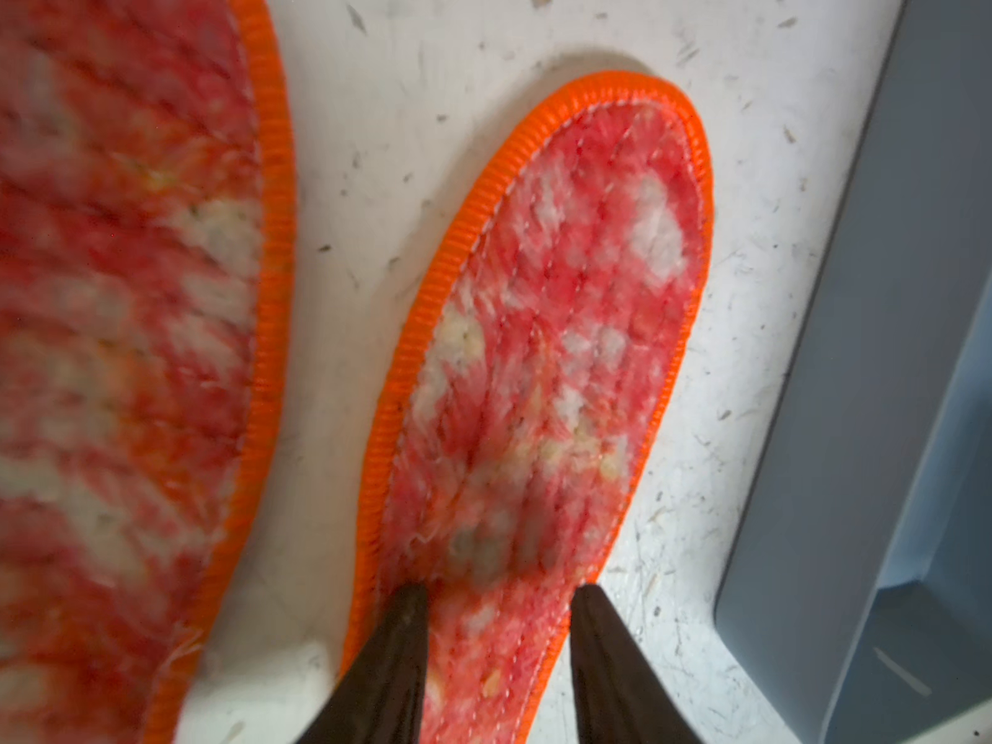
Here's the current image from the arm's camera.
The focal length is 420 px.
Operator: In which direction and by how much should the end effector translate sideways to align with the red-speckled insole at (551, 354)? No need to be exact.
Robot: Roughly 0.01m to the right for the red-speckled insole at (551, 354).
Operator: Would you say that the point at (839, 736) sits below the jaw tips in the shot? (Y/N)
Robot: Y.
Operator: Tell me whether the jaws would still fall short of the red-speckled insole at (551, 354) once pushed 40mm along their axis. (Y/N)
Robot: N
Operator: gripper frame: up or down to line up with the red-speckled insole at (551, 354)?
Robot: For pointing at the red-speckled insole at (551, 354), the required vertical shift in gripper coordinates is up.
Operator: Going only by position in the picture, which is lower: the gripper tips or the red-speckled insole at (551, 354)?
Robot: The gripper tips are lower in the picture.
